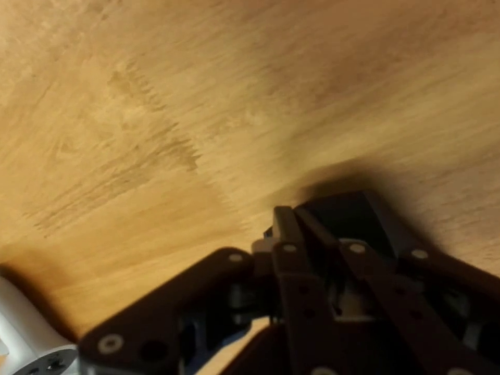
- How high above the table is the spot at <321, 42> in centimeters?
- 0.0 centimetres
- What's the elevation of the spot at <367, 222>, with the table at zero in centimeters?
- 2.4 centimetres
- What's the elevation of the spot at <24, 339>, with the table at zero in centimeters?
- 3.0 centimetres
